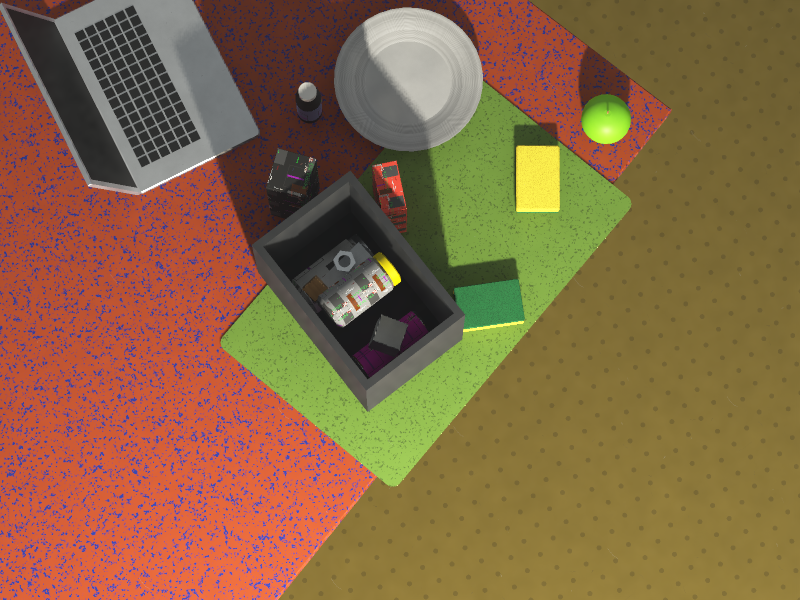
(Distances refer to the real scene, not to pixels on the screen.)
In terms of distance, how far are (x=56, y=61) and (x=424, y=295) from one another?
2.393ft

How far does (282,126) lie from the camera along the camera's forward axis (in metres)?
4.847

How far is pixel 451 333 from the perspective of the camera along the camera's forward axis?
4631 mm

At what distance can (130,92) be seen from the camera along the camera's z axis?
15.895 ft

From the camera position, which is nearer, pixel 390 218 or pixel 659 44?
pixel 390 218

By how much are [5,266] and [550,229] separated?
0.919m

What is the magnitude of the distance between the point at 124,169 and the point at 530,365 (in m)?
1.172

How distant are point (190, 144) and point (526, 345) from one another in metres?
1.085

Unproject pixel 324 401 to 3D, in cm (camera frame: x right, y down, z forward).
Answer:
(-12.6, 16.9, 475.3)

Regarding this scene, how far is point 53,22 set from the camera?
4.856 metres

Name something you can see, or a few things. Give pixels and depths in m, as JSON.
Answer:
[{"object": "bottle", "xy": [308, 103], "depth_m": 4.743}, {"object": "block", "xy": [388, 335], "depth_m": 4.663}]

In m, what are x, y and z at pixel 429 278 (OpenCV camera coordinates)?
(0.047, -0.034, 4.569)

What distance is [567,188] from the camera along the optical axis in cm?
482.4

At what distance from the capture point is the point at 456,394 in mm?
4755

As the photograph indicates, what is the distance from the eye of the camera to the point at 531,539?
5.582 m

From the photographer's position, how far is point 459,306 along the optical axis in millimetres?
4755

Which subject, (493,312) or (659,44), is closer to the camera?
(493,312)
